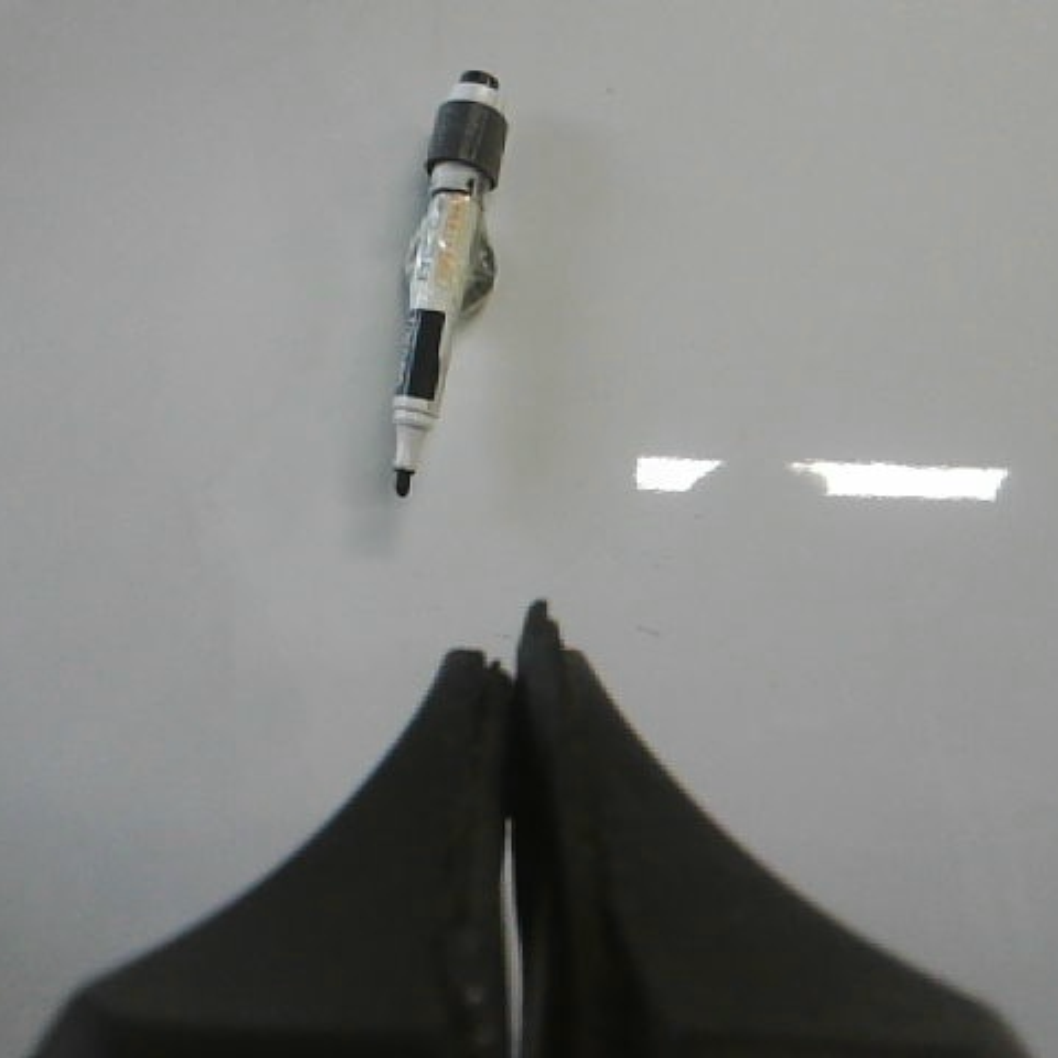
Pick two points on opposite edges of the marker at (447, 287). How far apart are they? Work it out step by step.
True span ≈ 11.2 cm
Endpoints: (436, 418), (467, 71)
Span in pixels = sqrt((467 - 436)^2 + (418 - 71)^2) = 348 px
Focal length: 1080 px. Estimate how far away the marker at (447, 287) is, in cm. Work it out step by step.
Depth = focal length * true span / span in pixels = 1080 * 11.2 / 348 = 34.8 cm
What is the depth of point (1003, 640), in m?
0.346
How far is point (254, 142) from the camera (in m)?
0.377
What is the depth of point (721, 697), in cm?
35.0
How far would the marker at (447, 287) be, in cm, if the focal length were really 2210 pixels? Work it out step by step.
Depth = focal length * true span / span in pixels = 2210 * 11.2 / 348 = 71.1 cm
